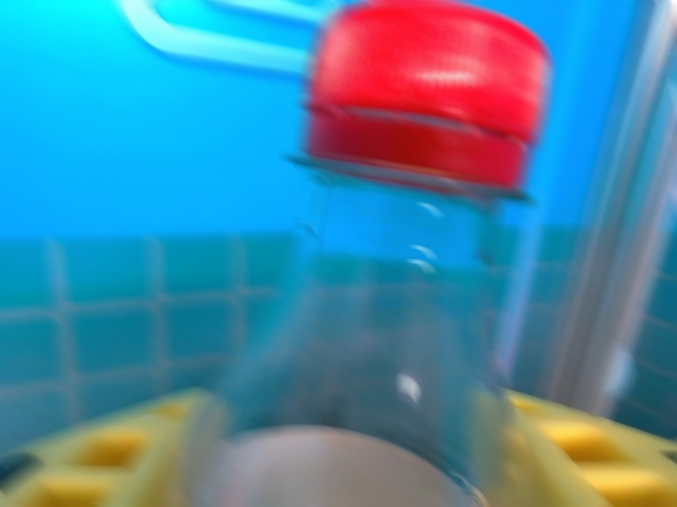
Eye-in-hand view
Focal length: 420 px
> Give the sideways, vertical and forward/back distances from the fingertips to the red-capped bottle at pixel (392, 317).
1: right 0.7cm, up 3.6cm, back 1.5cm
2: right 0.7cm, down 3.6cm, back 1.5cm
1
